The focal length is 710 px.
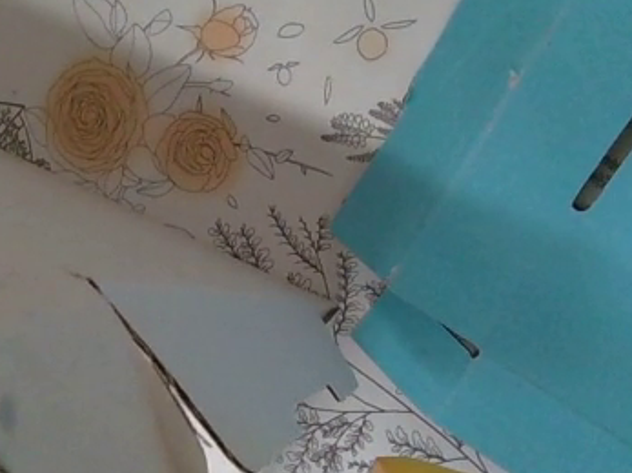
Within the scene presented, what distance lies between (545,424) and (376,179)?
0.08 metres

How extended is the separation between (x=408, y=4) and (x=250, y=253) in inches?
3.55

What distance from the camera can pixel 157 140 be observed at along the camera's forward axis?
234 millimetres

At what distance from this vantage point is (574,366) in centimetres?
19.0

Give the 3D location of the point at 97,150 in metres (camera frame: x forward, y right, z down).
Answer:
(0.240, -0.076, -0.030)

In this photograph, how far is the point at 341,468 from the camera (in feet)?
0.75

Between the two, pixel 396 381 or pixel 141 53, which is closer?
pixel 396 381

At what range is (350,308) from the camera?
0.22m

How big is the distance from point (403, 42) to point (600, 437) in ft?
0.39

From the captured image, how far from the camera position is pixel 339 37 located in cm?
21.6

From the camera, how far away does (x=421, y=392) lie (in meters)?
0.21

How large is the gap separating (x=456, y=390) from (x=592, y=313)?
4.1cm

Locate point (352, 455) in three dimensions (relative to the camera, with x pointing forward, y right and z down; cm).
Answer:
(22.8, 1.1, 6.9)

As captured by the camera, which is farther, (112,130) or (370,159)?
(112,130)

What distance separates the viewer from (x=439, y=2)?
0.683 feet

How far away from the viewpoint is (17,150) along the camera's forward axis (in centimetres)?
24.9

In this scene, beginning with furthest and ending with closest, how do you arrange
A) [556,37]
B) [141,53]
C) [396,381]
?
[141,53], [396,381], [556,37]

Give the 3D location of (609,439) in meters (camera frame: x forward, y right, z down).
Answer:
(0.192, 0.075, 0.052)

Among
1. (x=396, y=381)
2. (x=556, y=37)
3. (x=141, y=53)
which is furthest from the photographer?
(x=141, y=53)

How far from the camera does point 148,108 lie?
23.4 centimetres

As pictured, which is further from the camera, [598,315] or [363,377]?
[363,377]

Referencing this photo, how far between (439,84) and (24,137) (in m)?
0.15

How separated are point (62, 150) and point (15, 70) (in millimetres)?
35
